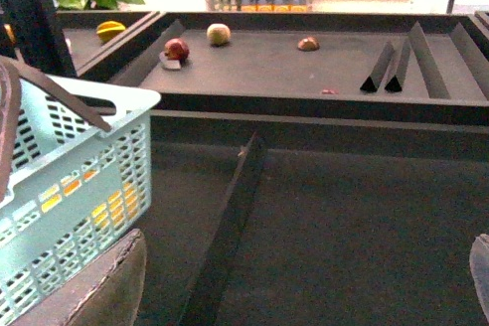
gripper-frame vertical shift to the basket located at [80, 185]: down 18.6 cm
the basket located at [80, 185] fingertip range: 42.6 cm
